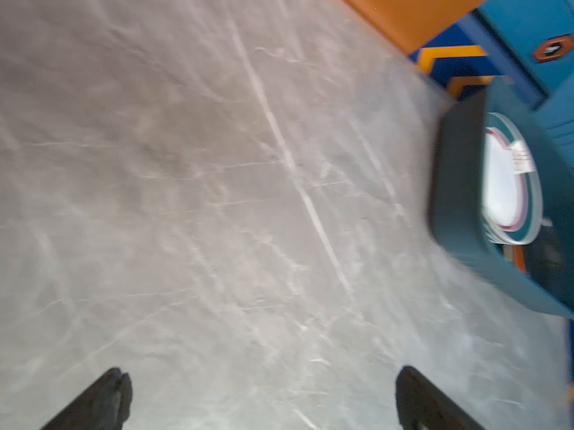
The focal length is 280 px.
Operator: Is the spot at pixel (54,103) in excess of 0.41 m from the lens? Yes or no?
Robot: No
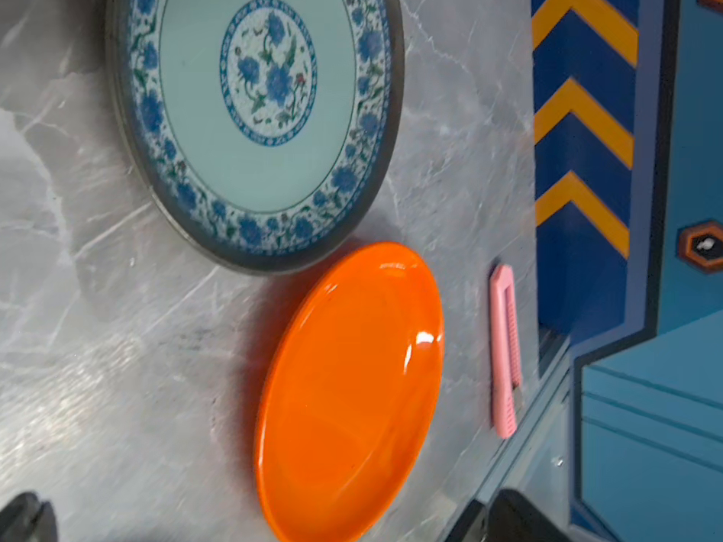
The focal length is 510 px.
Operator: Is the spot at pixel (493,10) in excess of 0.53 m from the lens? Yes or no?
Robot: No
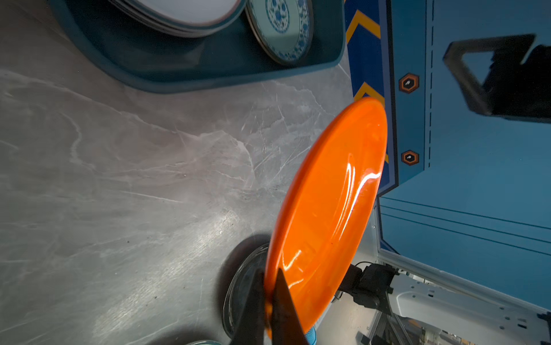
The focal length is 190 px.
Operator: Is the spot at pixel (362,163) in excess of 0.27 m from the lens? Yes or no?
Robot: No
